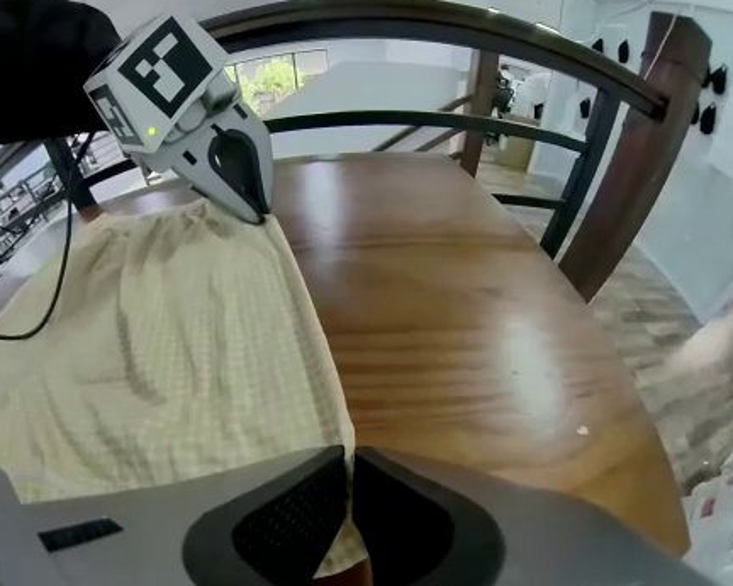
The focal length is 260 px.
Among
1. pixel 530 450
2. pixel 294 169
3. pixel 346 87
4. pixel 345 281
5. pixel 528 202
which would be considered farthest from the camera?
pixel 346 87

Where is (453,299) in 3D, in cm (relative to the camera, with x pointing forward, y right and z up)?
(18.0, 6.3, -0.4)

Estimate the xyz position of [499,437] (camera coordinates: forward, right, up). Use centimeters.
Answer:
(11.1, 7.0, -7.2)

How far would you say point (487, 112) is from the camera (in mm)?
1633

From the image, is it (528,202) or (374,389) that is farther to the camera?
(528,202)

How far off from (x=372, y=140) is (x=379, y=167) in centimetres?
176.1

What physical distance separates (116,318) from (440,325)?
264 millimetres

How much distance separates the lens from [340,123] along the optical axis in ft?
1.617

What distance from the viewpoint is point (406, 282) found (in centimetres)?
19.2

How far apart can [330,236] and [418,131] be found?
1.998 metres

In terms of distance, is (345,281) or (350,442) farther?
(345,281)

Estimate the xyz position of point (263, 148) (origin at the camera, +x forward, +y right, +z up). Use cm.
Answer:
(22.1, -9.6, 14.1)

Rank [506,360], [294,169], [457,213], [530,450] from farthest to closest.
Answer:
[294,169], [457,213], [506,360], [530,450]

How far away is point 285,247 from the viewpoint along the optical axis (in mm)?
222

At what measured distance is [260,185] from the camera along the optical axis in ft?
0.763

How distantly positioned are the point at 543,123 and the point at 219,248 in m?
4.016

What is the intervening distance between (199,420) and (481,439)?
15.0 cm

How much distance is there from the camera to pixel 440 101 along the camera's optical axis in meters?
1.679

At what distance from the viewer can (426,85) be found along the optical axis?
1.602 metres

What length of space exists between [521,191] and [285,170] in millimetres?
2936

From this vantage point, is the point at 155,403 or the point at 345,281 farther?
the point at 345,281

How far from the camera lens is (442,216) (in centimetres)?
26.9

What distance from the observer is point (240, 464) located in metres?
0.098
